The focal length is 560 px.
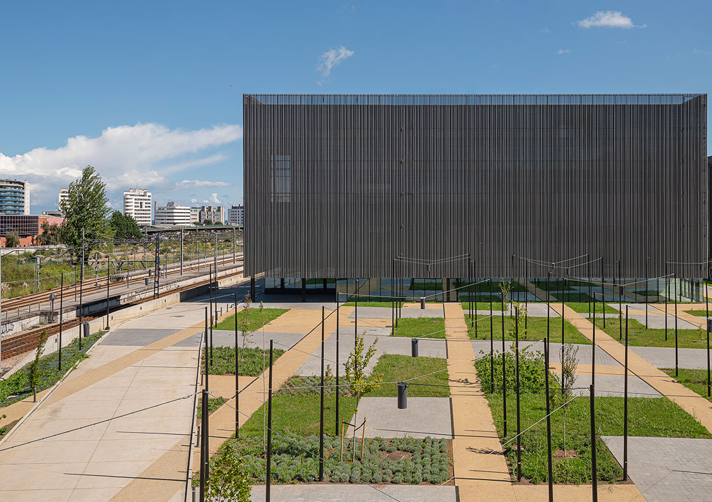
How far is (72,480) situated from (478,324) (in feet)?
88.0

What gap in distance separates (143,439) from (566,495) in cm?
1078

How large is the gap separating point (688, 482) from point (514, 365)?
34.4ft

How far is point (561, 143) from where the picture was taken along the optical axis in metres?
44.1

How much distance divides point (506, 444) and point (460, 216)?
2981 cm

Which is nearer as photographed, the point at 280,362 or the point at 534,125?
the point at 280,362

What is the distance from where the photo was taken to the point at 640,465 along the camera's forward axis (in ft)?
51.7

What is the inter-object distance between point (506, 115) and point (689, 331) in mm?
22108

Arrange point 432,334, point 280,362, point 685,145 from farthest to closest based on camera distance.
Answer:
point 685,145, point 432,334, point 280,362

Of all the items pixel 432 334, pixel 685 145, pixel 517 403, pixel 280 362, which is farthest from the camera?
pixel 685 145

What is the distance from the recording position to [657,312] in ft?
135

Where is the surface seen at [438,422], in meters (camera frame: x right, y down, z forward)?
(3.05, 5.99, 19.86)

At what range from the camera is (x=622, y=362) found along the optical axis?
85.8ft

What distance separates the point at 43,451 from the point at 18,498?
4.77 ft

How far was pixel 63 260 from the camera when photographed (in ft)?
236

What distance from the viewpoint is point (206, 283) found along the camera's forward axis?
2234 inches

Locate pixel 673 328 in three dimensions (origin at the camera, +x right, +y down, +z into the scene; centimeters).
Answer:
(2200, 536, 3579)

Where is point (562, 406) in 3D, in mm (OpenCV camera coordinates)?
(7320, 5452, 19012)

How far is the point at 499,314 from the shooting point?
3866cm

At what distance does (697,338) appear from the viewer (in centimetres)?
3120

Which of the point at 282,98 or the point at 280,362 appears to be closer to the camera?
the point at 280,362

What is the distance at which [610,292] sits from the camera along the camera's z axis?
46.7m

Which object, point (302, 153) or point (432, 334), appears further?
point (302, 153)
